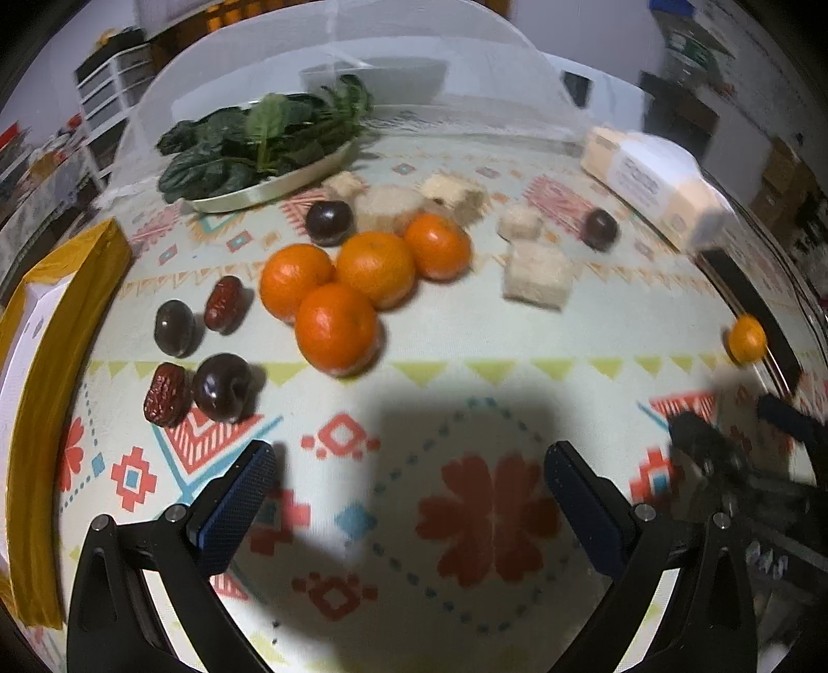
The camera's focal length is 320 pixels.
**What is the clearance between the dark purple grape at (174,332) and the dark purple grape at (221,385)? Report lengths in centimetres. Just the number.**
3.8

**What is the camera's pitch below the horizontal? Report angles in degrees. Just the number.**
55

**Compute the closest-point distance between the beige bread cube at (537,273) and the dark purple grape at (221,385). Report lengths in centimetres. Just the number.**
11.7

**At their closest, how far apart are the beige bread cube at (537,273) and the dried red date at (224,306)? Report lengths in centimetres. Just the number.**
12.9

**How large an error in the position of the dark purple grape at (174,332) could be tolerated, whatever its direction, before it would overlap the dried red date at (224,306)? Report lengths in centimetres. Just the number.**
0.9

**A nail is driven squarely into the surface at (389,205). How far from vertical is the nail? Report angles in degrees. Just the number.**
5

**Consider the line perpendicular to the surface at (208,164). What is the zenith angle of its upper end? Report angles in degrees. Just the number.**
49

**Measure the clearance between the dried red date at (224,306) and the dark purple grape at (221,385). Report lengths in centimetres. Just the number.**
3.2

